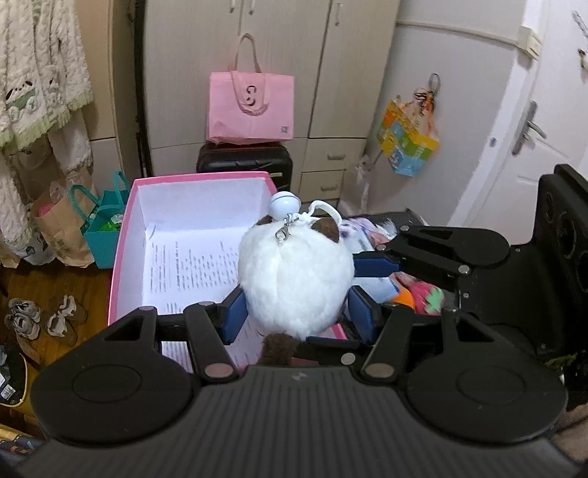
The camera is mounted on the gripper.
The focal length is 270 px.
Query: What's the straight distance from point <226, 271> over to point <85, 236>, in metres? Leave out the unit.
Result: 0.759
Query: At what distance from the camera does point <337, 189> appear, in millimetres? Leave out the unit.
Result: 1513
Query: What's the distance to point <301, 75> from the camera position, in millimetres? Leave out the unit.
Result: 1011
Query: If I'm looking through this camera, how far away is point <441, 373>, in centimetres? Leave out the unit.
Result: 5.3
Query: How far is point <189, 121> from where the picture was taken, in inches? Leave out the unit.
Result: 38.0
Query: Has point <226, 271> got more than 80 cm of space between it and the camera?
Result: no
